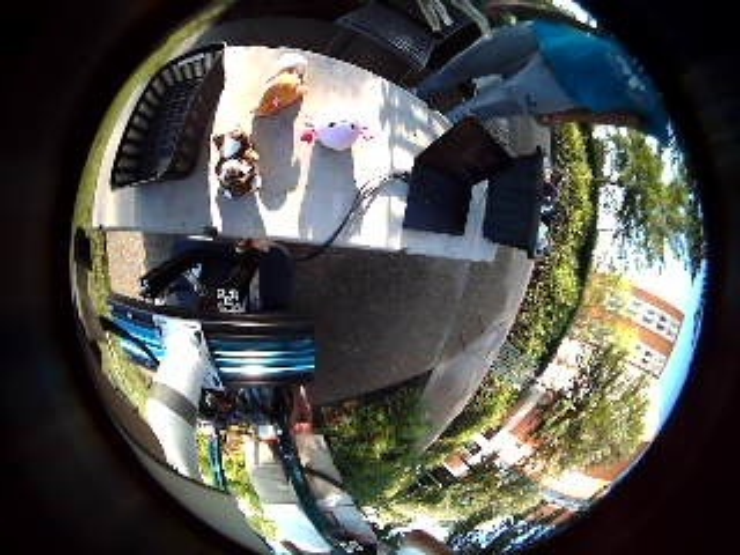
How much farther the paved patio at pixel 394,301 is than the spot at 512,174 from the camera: 662 mm.
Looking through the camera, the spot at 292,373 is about 309 mm away.
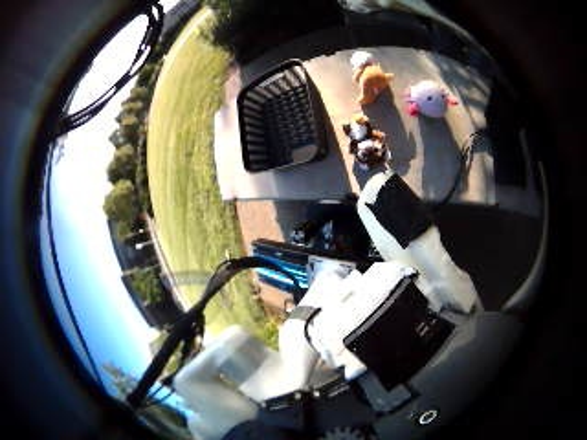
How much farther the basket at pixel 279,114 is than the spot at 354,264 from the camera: 184 mm.
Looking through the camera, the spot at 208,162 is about 1805 mm away.
